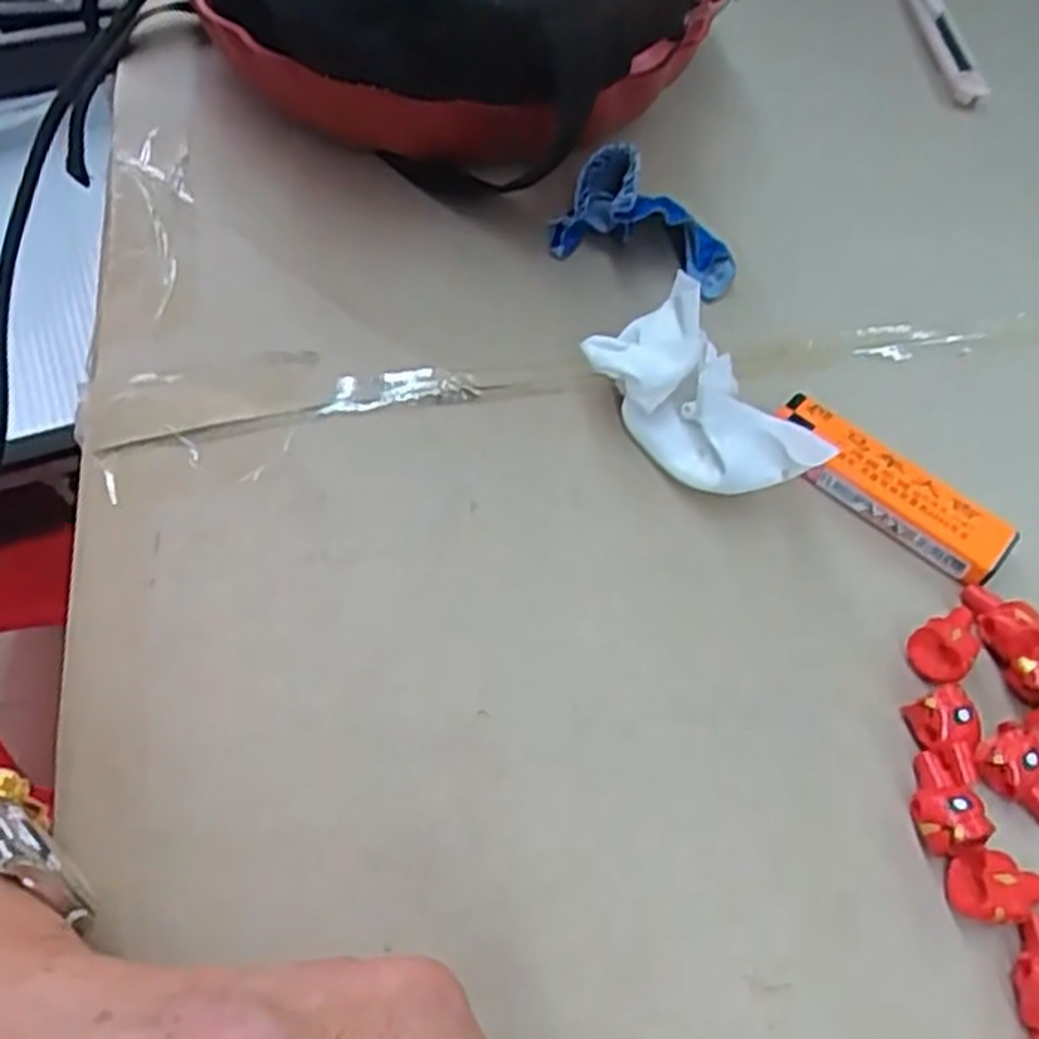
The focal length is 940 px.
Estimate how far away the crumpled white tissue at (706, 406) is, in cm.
29.0
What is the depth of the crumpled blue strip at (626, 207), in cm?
35.8
